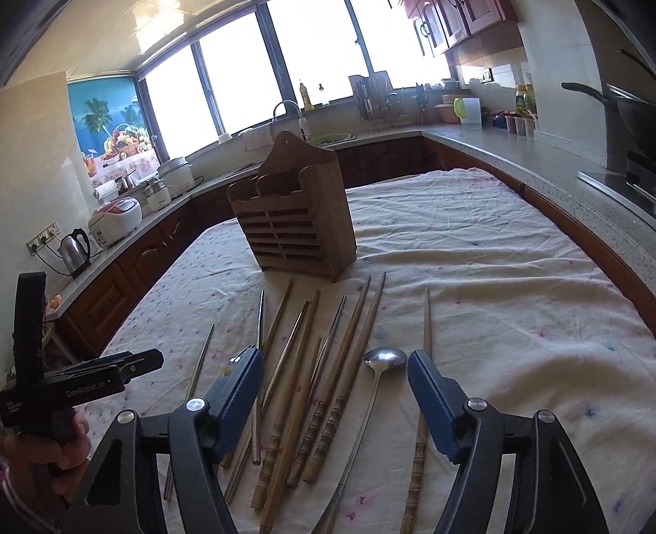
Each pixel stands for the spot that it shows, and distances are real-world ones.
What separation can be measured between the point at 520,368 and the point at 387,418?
4.35 inches

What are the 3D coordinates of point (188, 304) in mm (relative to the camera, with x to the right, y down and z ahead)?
(-222, 56, 367)

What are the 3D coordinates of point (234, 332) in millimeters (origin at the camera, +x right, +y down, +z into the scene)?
(-109, 74, 283)

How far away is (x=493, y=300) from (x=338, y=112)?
5.841ft

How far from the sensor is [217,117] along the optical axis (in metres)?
1.837

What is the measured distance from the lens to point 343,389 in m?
0.185

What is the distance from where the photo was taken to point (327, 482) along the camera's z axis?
0.125m

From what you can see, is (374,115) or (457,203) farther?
(374,115)

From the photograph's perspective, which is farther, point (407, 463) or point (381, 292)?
point (381, 292)

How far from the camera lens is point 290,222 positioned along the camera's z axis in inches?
11.82

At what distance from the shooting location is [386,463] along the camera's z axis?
12.8 centimetres

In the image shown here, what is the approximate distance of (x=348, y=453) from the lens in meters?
0.141

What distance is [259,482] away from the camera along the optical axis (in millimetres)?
128

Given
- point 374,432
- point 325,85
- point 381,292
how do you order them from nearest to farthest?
point 374,432 → point 381,292 → point 325,85

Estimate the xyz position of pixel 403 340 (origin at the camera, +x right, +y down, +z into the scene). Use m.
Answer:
(0.065, 0.063, 0.213)

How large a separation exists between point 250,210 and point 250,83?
81.03 inches

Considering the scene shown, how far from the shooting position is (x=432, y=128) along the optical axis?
115.2cm

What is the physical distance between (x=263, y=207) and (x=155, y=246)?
119.7 centimetres

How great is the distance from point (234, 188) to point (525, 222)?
17.00 inches

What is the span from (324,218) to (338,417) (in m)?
0.201

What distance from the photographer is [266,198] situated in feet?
0.973

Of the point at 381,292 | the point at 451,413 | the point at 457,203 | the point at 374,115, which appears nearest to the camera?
the point at 451,413

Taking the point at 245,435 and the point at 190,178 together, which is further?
the point at 190,178
